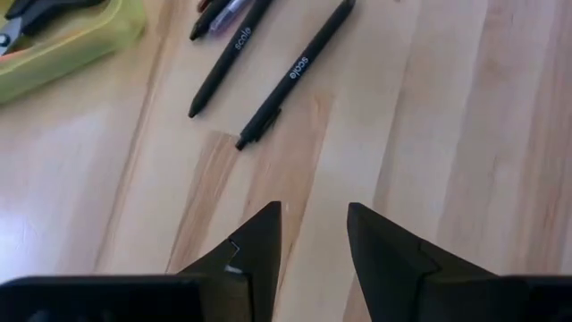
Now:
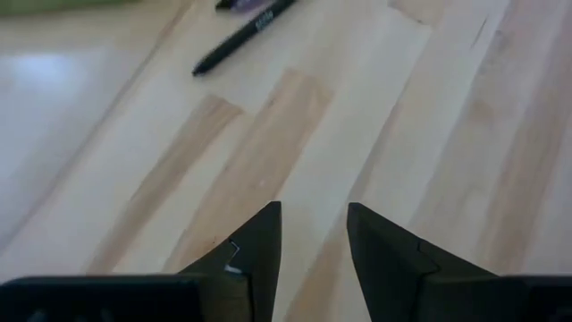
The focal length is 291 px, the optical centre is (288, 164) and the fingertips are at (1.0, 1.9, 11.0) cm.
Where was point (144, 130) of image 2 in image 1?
[162, 181]
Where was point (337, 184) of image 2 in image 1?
[357, 196]
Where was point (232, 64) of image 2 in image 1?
[224, 93]
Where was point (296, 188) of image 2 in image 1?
[319, 206]
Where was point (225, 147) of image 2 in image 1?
[243, 179]
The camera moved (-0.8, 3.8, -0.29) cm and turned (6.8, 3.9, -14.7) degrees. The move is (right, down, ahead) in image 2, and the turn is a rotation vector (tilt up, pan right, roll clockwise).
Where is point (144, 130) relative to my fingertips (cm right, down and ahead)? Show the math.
In image 1: (162, 181)
Lens distortion: small
Without the rotation = (162, 181) rotated by (-6.8, -3.9, 14.7) degrees = (132, 180)
Disparity in y = 180 - 130 = 50 px
Pixels from centre = 180 - 164 = 16 px
Depth = (focal length · move down - pixels from centre · move ahead) / disparity = (291 · 3.8 - 16 · (-0.29)) / 50 = (1105.8 - (-4.64)) / 50 = 1110.44 / 50 = 22.2 cm
Right of the camera = (x - centre x) · depth / focal length = (144 - 288) · 22.2 / 291 = -11.0 cm
Down from the camera = (y - centre y) · depth / focal length = (130 - 164) · 22.2 / 291 = -2.6 cm
From the fingertips = (right, down, depth) - fingertips = (-11.0, -2.6, 22.2) - (1.0, 1.9, 11.0) = (-12.0, -4.5, 11.2) cm
Would closing now pinch that exact spot? no
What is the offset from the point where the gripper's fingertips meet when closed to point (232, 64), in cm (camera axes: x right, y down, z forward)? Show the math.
In image 1: (224, 93)
Lens distortion: small
Without the rotation = (224, 93) rotated by (-6.8, -3.9, 14.7) degrees = (221, 111)
Disparity in y = 111 - 64 = 47 px
Pixels from centre = 111 - 164 = -53 px
Depth = (focal length · move down - pixels from centre · move ahead) / disparity = (291 · 3.8 - (-53) · (-0.29)) / 47 = (1105.8 - 15.37) / 47 = 1090.43 / 47 = 23.2 cm
Right of the camera = (x - centre x) · depth / focal length = (232 - 288) · 23.2 / 291 = -4.5 cm
Down from the camera = (y - centre y) · depth / focal length = (64 - 164) · 23.2 / 291 = -8.0 cm
From the fingertips = (right, down, depth) - fingertips = (-4.5, -8.0, 23.2) - (1.0, 1.9, 11.0) = (-5.5, -9.9, 12.2) cm
Would closing now pinch that exact spot? no
